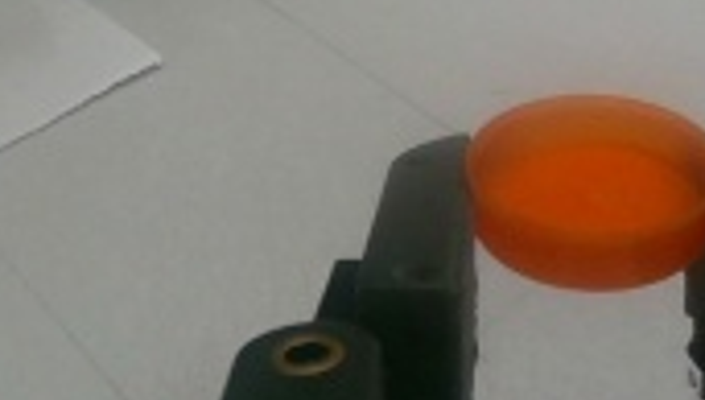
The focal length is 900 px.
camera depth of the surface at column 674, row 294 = 17.5cm
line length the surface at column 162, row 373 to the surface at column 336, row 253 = 4.0cm
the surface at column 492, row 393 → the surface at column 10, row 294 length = 9.6cm
